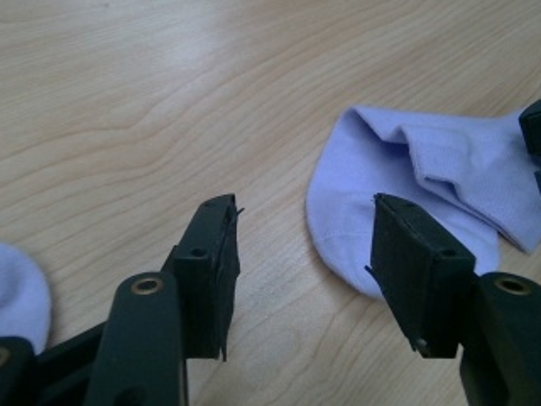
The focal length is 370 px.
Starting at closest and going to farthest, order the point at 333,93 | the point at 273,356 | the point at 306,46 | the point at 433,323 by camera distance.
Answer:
the point at 433,323
the point at 273,356
the point at 333,93
the point at 306,46

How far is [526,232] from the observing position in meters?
0.156

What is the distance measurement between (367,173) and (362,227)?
3.1 cm

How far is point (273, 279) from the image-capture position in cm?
13.8

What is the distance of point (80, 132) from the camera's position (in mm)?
165

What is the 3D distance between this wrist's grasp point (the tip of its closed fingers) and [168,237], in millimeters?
57

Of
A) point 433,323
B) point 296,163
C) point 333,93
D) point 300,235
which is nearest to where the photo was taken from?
point 433,323

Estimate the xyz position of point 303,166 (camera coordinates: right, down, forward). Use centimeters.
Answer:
(1.5, -1.7, 16.9)

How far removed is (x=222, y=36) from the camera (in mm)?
215

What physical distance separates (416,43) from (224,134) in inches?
5.80

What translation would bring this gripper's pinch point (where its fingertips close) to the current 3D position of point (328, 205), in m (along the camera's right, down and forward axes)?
(0.015, -0.007, 0.038)

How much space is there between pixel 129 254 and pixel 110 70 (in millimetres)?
107

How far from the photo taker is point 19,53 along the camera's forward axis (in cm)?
18.9

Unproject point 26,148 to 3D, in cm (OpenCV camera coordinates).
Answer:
(-10.6, -2.4, 15.8)

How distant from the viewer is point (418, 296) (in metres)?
0.075

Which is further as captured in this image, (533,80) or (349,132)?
(533,80)

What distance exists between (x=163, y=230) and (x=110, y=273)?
0.080ft

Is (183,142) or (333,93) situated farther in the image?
(333,93)

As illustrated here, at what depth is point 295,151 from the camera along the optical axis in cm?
17.4

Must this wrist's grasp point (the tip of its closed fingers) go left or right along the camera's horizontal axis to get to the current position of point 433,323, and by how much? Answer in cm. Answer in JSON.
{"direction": "right", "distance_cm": 2.4}

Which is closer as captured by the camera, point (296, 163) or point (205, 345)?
point (205, 345)

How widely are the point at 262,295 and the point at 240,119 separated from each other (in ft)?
0.292

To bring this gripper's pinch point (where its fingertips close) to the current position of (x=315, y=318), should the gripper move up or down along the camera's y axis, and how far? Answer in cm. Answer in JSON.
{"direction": "down", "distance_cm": 3.4}

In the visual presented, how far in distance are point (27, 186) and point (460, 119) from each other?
20.7 cm

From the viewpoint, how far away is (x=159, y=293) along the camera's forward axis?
2.53 inches

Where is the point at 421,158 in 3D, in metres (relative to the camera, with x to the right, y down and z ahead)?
(0.059, -0.017, 0.143)

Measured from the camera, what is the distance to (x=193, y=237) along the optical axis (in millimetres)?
80
